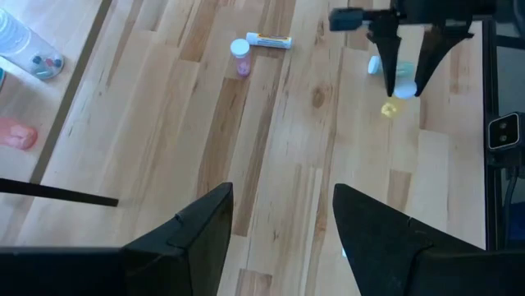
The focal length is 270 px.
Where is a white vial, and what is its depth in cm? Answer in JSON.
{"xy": [257, 39], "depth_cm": 42.7}
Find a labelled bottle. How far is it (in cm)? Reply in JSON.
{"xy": [26, 49], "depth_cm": 23.0}
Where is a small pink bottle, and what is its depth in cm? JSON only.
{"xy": [239, 48], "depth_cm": 36.9}
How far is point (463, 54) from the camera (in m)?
0.43
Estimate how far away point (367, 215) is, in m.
0.08
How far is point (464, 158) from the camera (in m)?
0.38
